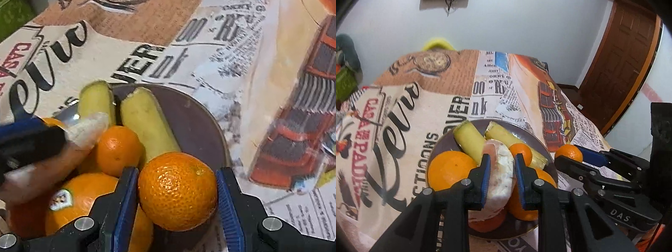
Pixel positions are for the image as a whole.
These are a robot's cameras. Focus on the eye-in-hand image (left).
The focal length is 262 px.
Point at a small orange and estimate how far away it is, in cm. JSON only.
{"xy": [178, 191], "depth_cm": 10.2}
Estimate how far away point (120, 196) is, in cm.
9.3
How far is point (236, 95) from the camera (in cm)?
24.2
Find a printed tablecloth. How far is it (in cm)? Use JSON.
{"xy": [330, 94], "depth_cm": 21.7}
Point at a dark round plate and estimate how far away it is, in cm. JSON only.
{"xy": [200, 119], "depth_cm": 21.2}
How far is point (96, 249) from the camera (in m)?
0.07
